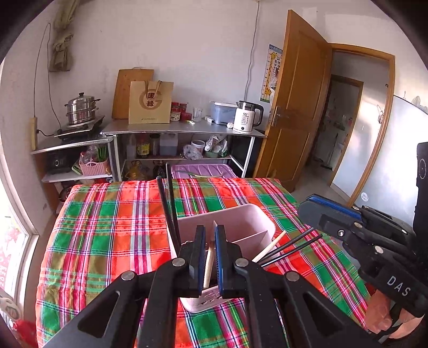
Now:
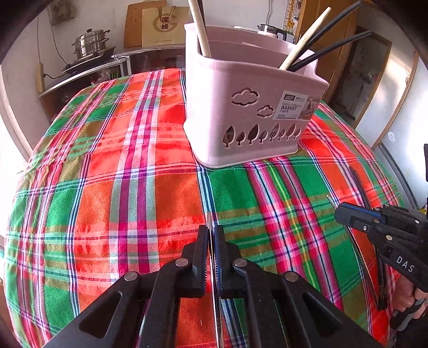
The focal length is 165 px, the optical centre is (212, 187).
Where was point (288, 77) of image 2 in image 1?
hidden
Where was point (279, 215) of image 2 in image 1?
[235, 337]
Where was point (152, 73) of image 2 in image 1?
[138, 188]
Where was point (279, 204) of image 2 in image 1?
[236, 331]
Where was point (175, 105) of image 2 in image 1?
[163, 251]
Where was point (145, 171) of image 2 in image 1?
hidden
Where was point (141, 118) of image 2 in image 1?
[138, 265]
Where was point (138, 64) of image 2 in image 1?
[124, 140]
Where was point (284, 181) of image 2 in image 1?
[240, 316]
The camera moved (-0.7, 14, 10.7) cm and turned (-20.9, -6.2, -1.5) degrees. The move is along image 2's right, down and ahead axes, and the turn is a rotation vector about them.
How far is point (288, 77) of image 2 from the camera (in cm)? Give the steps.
Same point in image 1: hidden, so can't triangulate
Estimated depth ≈ 10.6 cm
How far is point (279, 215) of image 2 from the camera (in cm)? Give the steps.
Same point in image 1: (235, 337)
Lens distortion: too large to triangulate
Estimated depth ≈ 14.7 cm
